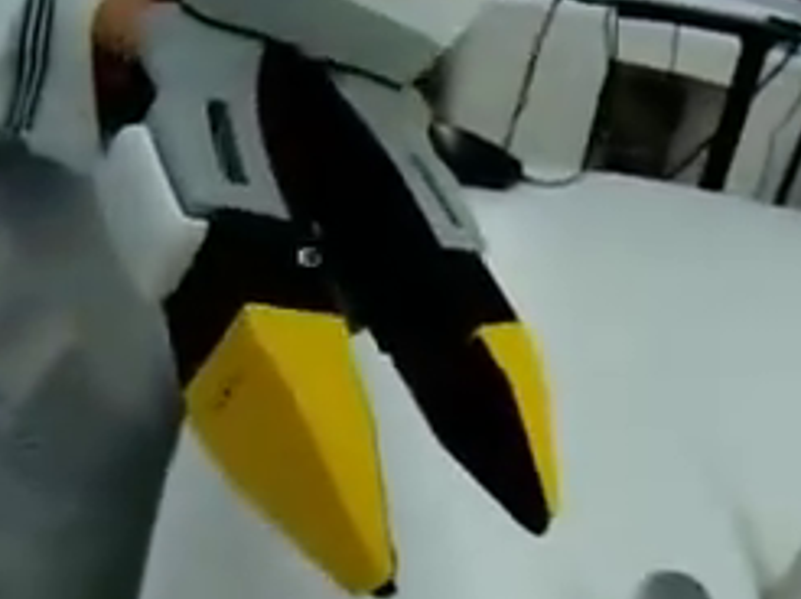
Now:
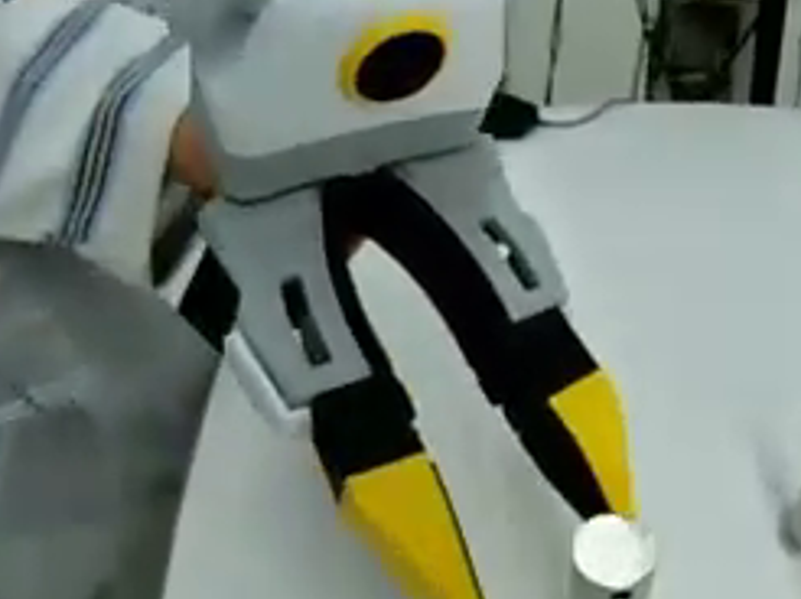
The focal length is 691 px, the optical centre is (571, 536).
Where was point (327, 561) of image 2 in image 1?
[320, 586]
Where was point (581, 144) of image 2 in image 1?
[560, 206]
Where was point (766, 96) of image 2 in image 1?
[716, 182]
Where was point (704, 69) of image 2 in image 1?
[647, 145]
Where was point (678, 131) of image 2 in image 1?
[652, 207]
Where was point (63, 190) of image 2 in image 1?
moved
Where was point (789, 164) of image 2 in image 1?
[753, 254]
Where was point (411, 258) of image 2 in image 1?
moved
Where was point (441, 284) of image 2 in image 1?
moved
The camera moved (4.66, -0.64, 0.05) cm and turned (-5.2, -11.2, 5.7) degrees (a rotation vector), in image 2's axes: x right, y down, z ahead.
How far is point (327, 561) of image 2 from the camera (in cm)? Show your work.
Same point in image 1: (320, 586)
Lens distortion: too large to triangulate
Depth ~ 23.0 cm
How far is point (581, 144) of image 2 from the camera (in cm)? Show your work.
Same point in image 1: (560, 206)
Lens distortion: too large to triangulate
Depth ~ 42.8 cm
